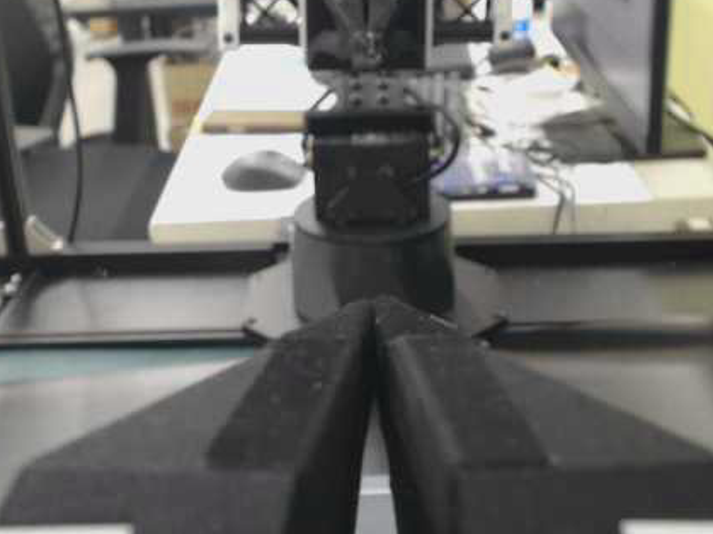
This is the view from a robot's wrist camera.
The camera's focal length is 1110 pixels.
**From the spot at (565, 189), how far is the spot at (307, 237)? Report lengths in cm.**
~52.7 cm

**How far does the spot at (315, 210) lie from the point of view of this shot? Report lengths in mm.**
~691 mm

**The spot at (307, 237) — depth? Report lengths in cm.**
~69.2 cm

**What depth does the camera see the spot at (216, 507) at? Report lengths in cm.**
~7.9 cm

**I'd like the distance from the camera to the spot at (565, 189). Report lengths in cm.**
~115.2 cm

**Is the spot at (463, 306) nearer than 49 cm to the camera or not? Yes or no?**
no

